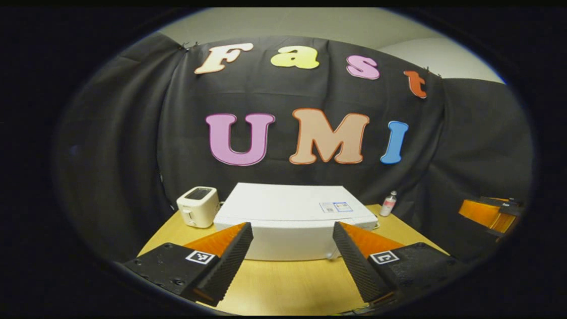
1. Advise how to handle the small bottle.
Grip it gently around its body and keep it upright so it doesn't tip over.
2. Check whether the distance from the camera to the white toaster at (198,206) is below 33 inches. Reply YES or NO.
YES.
3. If I drew a straight line from the point at (289,222) to the white toaster at (198,206), how long would it be? [inches]
14.8
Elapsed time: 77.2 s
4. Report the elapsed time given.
77.2 s
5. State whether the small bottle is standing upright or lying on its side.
Standing upright
6. camera to the point at (289,222) distance pls
[inches]
14.1
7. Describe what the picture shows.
A fisheye view shows a two-fingered gripper facing a wooden table with a white box, a small white appliance and a little bottle, in front of a black curtain with colourful letters.
